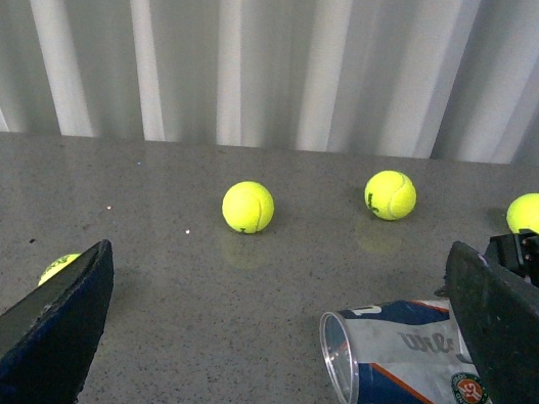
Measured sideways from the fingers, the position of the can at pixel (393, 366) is ten centimetres to the right.
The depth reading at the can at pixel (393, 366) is thirty centimetres.
